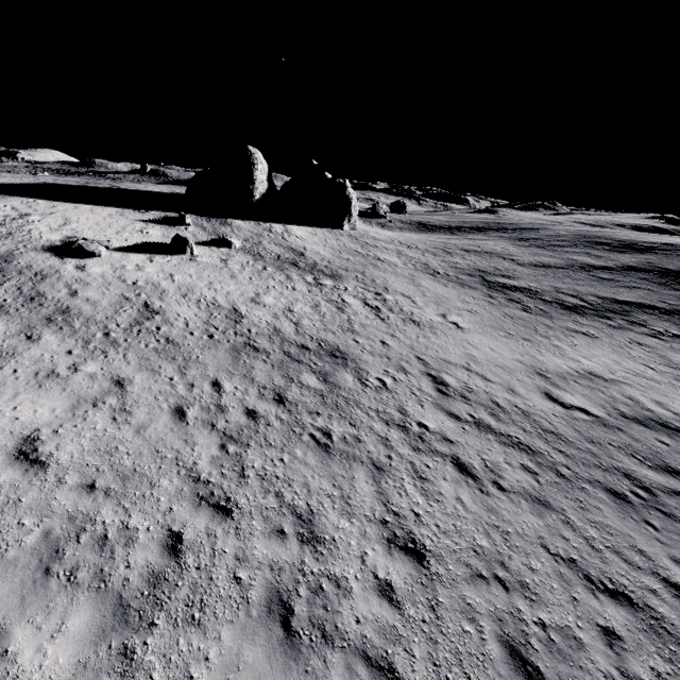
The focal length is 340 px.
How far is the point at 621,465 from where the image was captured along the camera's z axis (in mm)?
10375

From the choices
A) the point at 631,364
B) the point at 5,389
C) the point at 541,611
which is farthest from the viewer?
the point at 631,364

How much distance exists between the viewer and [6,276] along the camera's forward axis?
14297 mm

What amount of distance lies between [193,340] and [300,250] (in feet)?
63.1

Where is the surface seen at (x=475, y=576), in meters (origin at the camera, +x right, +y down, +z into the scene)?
(2.72, 4.74, 6.82)

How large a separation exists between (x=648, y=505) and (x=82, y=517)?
44.2ft

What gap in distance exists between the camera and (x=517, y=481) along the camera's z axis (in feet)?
30.6

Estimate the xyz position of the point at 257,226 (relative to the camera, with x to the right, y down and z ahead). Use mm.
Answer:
(-8219, -11295, 33938)

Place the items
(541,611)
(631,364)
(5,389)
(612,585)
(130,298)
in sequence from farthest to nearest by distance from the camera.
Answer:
(631,364) > (130,298) > (5,389) > (612,585) > (541,611)

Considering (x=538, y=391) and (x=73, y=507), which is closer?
(x=73, y=507)

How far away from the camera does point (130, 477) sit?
7555mm

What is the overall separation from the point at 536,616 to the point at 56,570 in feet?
27.9

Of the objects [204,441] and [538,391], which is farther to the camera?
[538,391]

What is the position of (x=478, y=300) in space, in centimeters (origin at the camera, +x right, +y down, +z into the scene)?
(1027, -295, 2519)

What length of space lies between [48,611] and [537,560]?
898cm

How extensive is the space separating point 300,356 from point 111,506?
26.7ft

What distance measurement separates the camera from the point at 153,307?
1512cm

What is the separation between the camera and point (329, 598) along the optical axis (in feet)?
19.9

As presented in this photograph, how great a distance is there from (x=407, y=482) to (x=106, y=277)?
54.9 ft

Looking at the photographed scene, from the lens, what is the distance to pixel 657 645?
610 cm

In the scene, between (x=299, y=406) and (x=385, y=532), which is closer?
(x=385, y=532)

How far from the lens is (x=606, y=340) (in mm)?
20047

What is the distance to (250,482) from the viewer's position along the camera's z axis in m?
8.00
